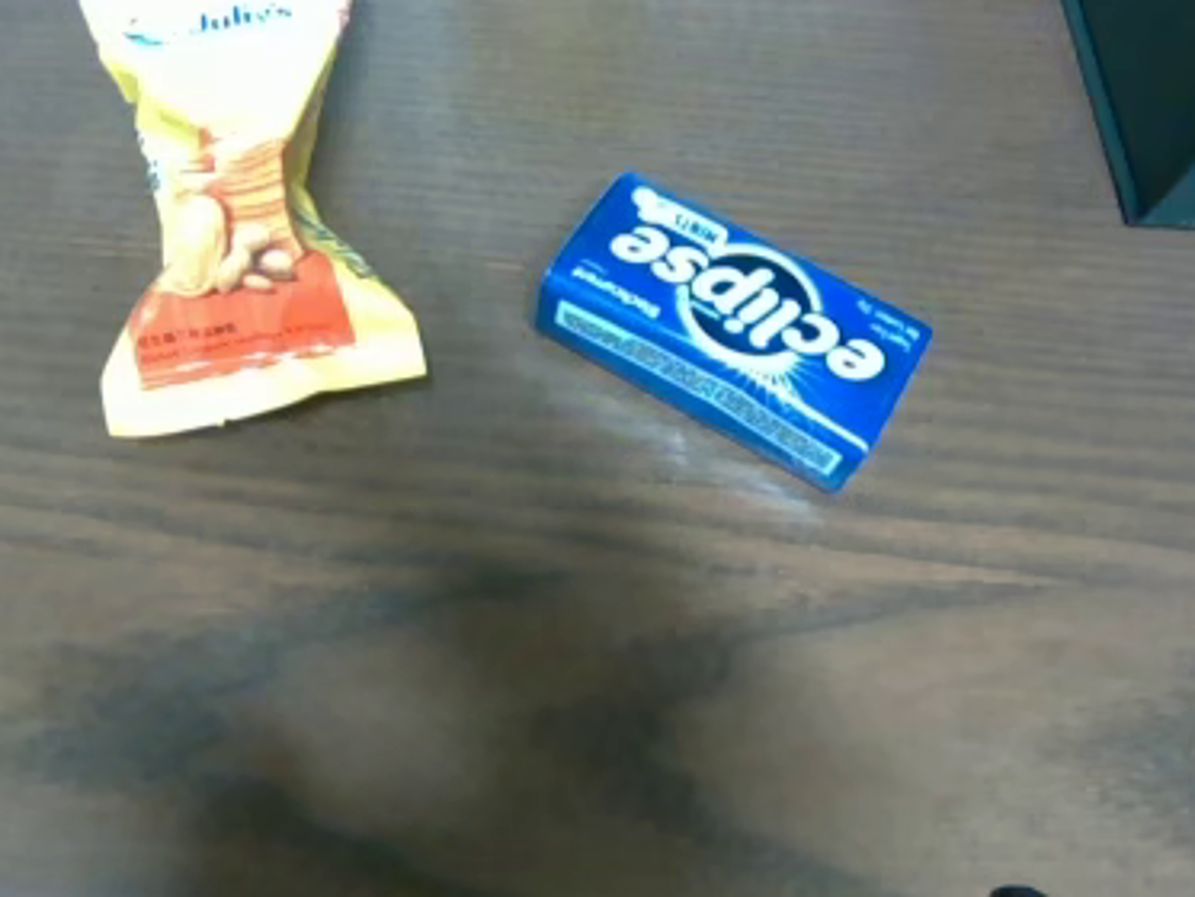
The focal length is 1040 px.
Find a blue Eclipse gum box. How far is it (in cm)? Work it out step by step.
Pixel: (703, 312)
Edge pixels: (571, 240), (892, 415)
Size in the image = √((892 − 571)² + (415 − 240)²) = 366 px
Real size ≈ 7.5 cm
Depth = focal length × real size / size in the image = 1040 × 7.5 / 366 = 21.3 cm
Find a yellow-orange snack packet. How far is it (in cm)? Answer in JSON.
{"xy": [267, 318], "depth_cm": 21.0}
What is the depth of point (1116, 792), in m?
0.203
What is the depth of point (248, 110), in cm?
22.1
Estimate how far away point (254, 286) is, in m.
0.210
